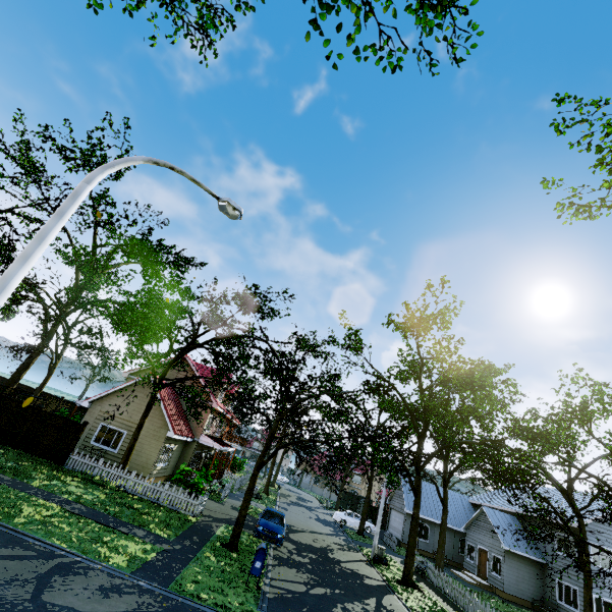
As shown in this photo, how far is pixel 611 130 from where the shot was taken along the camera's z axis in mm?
9508

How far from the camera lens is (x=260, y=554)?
39.2 feet

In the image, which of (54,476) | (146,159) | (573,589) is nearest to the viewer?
(146,159)

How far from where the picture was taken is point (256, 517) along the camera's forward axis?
76.9 ft

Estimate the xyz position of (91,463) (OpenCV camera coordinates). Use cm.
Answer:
(-1192, 879, 1774)

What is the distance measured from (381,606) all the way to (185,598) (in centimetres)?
997

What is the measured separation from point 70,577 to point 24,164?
1327 inches

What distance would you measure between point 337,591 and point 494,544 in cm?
2035

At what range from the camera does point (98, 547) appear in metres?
10.6

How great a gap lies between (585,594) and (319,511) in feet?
94.8

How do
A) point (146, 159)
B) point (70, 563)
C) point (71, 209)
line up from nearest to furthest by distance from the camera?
point (71, 209), point (146, 159), point (70, 563)

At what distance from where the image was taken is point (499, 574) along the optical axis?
84.9 ft

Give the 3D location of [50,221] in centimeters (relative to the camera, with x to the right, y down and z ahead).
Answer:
(-375, -123, 470)

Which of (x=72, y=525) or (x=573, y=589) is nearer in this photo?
(x=72, y=525)

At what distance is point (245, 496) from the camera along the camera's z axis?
15.4 m

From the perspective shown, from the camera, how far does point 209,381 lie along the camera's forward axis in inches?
1150

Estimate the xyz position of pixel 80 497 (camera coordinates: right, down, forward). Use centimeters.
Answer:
(-1006, 859, 1428)

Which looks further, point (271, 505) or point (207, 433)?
point (271, 505)

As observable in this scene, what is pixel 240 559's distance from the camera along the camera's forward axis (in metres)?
13.9

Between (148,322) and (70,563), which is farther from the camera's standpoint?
(148,322)

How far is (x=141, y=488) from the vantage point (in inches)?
747

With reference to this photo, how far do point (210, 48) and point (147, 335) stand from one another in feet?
46.3

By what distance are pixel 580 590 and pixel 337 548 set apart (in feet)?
54.0
